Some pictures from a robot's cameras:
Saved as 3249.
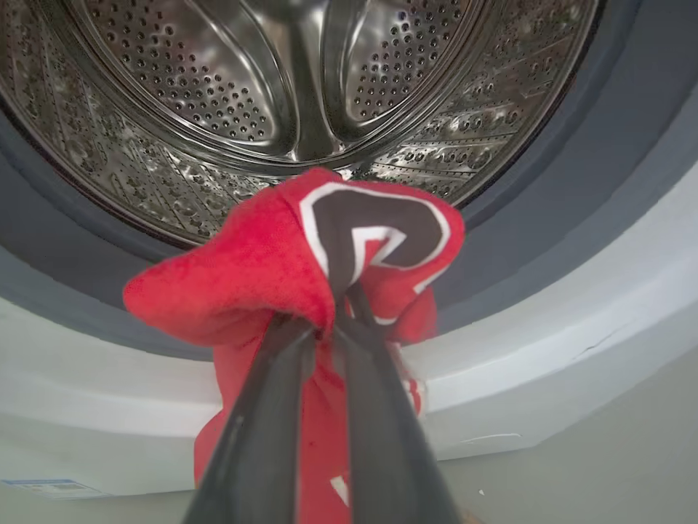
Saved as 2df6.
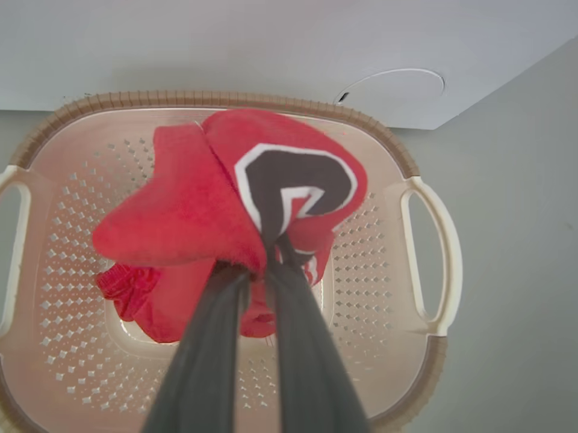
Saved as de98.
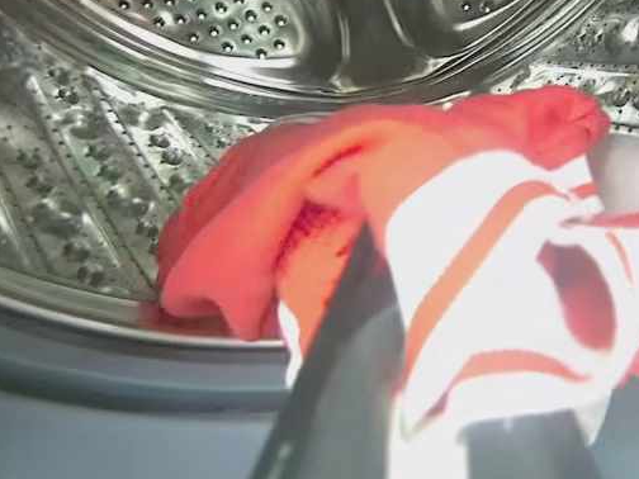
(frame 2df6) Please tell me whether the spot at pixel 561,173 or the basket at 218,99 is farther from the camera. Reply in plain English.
The spot at pixel 561,173 lies farther out.
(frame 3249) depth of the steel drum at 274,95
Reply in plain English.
18.9 in.
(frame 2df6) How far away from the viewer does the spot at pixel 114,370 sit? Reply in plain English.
Close to 10.2 in.
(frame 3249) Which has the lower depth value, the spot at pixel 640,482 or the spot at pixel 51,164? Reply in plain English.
The spot at pixel 51,164.
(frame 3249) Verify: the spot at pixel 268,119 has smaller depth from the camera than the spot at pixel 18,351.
no
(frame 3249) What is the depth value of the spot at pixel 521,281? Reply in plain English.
It's roughly 8.0 in from the lens.
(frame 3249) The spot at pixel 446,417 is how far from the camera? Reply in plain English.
About 12.1 in from the camera.
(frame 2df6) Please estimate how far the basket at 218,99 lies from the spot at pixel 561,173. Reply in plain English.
Roughly 21.9 in in a straight line.
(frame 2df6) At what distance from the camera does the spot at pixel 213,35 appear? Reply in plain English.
Its depth is about 8.6 in.
